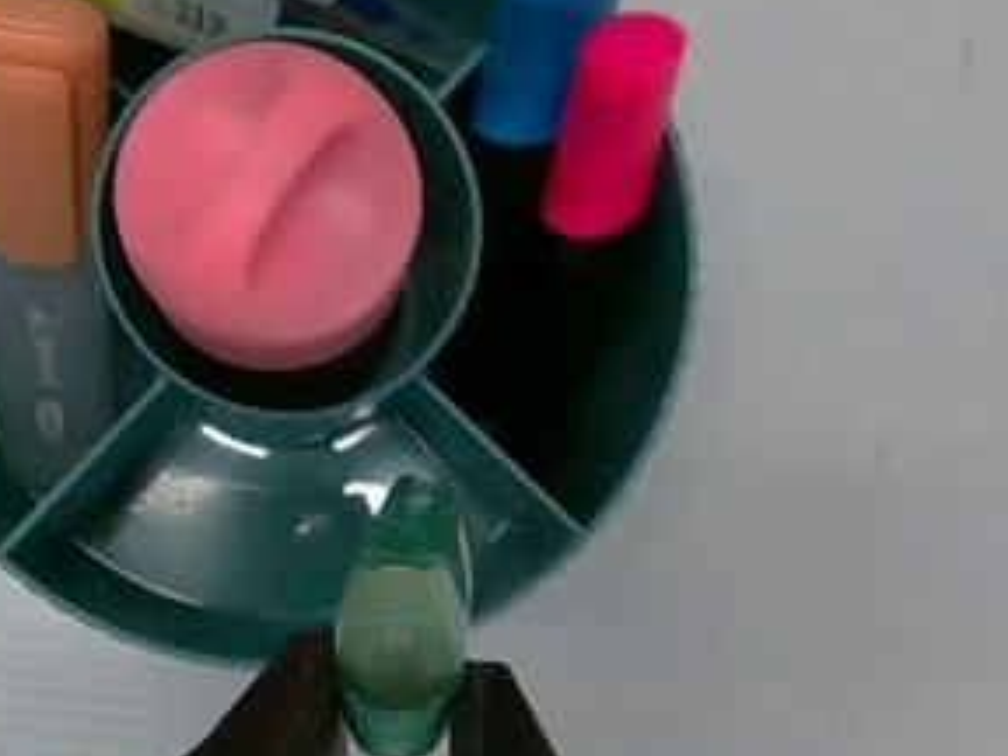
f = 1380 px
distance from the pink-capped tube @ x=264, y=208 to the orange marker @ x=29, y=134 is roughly 5.1 cm
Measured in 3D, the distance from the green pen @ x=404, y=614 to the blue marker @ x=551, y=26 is 13.1 cm.
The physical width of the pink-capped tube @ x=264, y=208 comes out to 4.1 cm.
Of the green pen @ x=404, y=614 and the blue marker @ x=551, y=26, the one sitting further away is the blue marker.
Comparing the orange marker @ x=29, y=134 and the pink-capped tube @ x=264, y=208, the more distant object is the orange marker.
